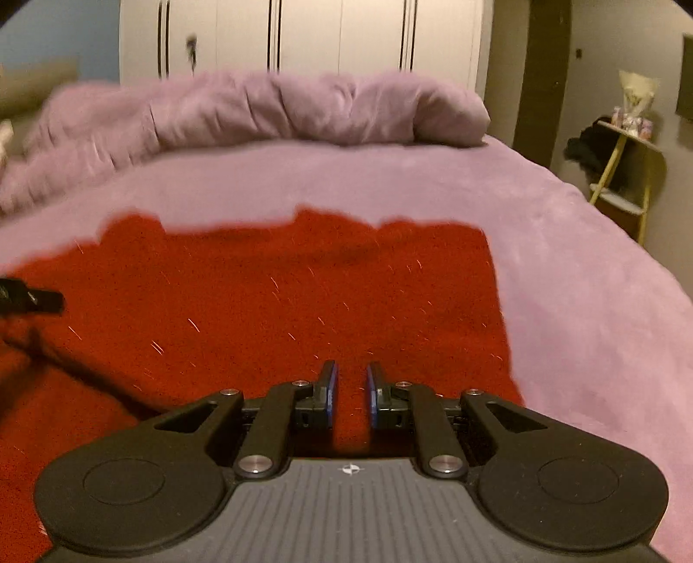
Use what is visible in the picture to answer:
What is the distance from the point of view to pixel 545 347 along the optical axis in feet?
0.662

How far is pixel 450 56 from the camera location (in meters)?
1.433

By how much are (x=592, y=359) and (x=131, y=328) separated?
0.326 meters

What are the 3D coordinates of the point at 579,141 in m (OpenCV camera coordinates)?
(1.469, -0.985, 1.523)

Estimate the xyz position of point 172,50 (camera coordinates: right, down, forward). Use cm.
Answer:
(-114.2, -155.4, 136.2)

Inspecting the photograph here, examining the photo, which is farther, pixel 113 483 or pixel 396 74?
pixel 396 74

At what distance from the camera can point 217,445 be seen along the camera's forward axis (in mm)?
66

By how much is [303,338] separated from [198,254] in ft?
0.433

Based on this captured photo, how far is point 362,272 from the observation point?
227mm

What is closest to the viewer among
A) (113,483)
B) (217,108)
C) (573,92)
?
(113,483)

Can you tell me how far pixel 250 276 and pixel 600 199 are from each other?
1.957m

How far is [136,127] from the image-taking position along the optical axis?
601 millimetres

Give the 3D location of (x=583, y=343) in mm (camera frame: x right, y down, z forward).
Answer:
(180, 38, 202)

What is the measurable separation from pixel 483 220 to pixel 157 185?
1.734 ft

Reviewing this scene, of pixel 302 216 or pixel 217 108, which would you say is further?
pixel 217 108

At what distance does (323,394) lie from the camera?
100mm

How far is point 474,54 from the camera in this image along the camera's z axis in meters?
1.404

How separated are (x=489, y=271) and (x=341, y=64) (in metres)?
1.857

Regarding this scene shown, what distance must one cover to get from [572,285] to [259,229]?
1.008ft

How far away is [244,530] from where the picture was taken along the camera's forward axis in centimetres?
3.8

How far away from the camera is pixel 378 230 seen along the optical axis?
0.893 ft

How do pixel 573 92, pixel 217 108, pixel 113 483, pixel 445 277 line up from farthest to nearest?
1. pixel 573 92
2. pixel 217 108
3. pixel 445 277
4. pixel 113 483

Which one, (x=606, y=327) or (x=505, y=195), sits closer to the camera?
(x=606, y=327)
